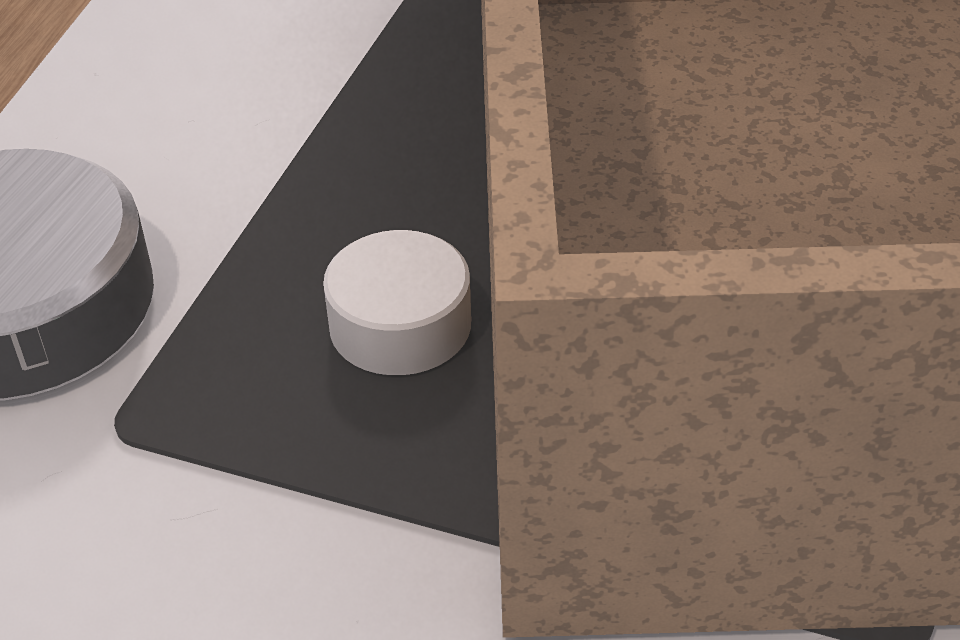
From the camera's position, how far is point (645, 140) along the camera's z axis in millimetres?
521

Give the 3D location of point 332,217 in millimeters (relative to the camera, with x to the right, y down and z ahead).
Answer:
(-49, -34, 500)

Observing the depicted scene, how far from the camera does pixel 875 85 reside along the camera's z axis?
0.541 meters

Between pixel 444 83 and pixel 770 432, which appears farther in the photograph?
pixel 444 83

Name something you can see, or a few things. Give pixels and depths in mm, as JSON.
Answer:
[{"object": "cylinder", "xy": [398, 302], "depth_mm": 439}]

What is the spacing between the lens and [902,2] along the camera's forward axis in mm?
579

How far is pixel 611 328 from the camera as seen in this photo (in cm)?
30.3

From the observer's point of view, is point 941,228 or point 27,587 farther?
point 941,228

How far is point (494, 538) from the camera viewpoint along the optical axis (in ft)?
1.326

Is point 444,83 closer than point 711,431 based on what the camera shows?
No

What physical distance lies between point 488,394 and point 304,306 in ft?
0.228

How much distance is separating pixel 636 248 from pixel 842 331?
7.07 inches

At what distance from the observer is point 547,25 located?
57.3cm

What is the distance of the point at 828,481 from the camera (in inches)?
13.36

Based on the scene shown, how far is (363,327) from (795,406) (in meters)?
0.153

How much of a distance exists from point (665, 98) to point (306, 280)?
0.152 meters

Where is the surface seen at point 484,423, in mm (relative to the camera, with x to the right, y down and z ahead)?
(1, 30, 434)

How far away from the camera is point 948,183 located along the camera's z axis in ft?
1.643
